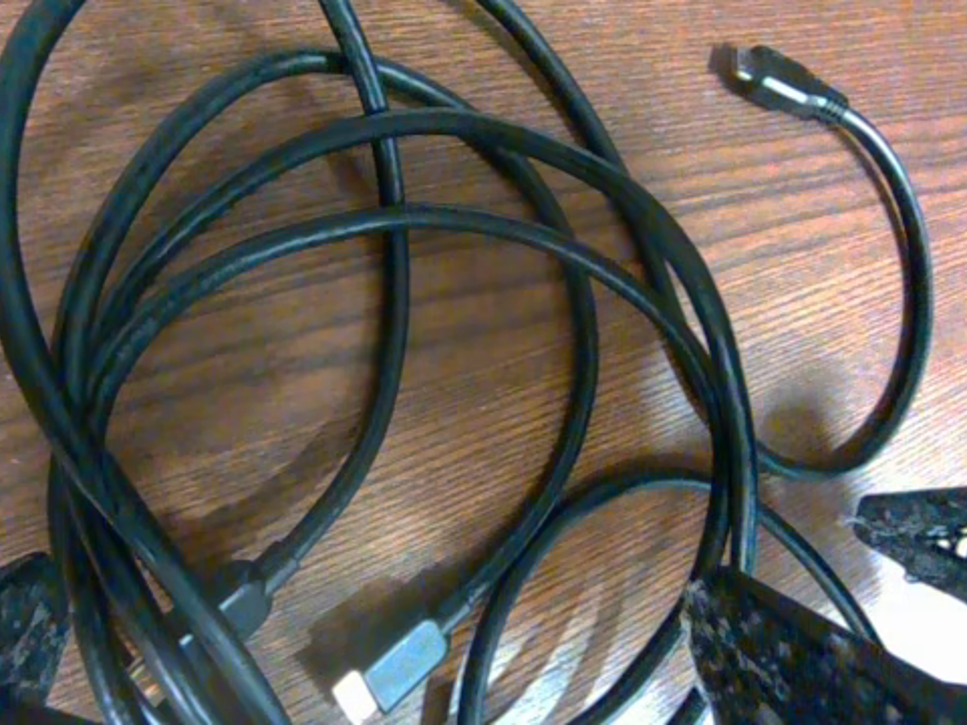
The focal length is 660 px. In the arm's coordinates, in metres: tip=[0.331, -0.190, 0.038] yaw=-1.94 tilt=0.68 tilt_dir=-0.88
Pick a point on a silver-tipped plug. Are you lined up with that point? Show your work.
Silver-tipped plug: at (391, 661)
Where the gripper would land, going straight down: (309, 549)
Gap right in the picture ≈ 0.018 m
Gap up in the picture ≈ -0.023 m
Picture right, in the arm's axes = (cos(yaw), sin(yaw)) = (cos(-1.94), sin(-1.94)) = (-0.361, -0.933)
Picture up, in the arm's axes = (-sin(yaw), cos(yaw)) = (0.933, -0.361)
Move = gap right · picture right + gap up · picture up = 0.018 · (-0.361, -0.933) + (-0.023) · (0.933, -0.361) = (-0.028, -0.008) m
Target = tip + move = (0.331, -0.190) + (-0.028, -0.008) = (0.303, -0.198) m
Length of the move = √((-0.028)² + (-0.008)²) = 0.029 m
Lined up (within 0.02 m)? 0.029 ≥ 0.02, so no
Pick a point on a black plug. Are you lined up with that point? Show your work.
Black plug: at (780, 81)
Where the gripper would land, going straight down: (309, 549)
Gap right in the picture ≈ 0.145 m
Gap up in the picture ≈ 0.136 m
Picture right, in the arm's axes = (cos(yaw), sin(yaw)) = (cos(-1.94), sin(-1.94)) = (-0.361, -0.933)
Picture up, in the arm's axes = (-sin(yaw), cos(yaw)) = (0.933, -0.361)
Move = gap right · picture right + gap up · picture up = 0.145 · (-0.361, -0.933) + 0.136 · (0.933, -0.361) = (0.075, -0.184) m
Target = tip + move = (0.331, -0.190) + (0.075, -0.184) = (0.406, -0.374) m
Length of the move = √(0.075² + (-0.184)²) = 0.199 m
Lined up (within 0.02 m)? 0.199 ≥ 0.02, so no
